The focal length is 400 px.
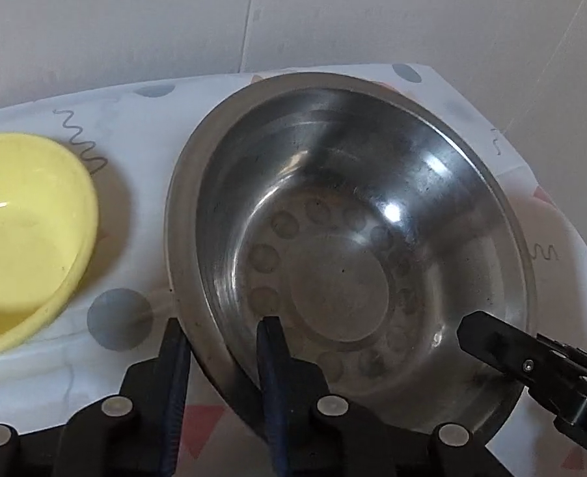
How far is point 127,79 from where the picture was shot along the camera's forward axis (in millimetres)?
255

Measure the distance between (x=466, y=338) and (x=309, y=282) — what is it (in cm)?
7.6

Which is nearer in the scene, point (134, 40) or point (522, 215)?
point (134, 40)

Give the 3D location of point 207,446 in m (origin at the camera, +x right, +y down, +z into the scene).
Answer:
(-0.030, 0.082, 0.138)

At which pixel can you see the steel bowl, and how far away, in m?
(348,251), 0.194 m

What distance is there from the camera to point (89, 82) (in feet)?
0.786

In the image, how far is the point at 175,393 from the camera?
0.084 meters

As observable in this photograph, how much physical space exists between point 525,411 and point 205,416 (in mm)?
169

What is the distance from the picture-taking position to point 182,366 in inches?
3.73

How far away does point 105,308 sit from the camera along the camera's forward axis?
0.158 metres

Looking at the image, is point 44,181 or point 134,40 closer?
point 44,181

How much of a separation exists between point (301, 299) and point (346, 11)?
0.253m

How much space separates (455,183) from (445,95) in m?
0.172

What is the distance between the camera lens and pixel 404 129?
0.190 meters

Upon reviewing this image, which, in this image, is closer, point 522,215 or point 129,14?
point 129,14

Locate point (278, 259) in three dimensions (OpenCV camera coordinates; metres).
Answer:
(-0.006, 0.010, 0.178)

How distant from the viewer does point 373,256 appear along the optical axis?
0.198m

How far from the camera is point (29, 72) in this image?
207mm
